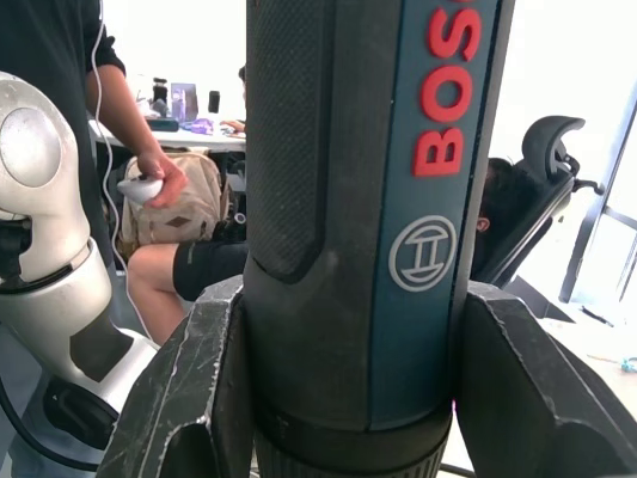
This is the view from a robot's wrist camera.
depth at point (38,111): 9.3 inches.
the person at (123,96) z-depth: 32.4 inches.
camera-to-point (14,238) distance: 9.6 inches.
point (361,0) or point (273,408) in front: Point (361,0).
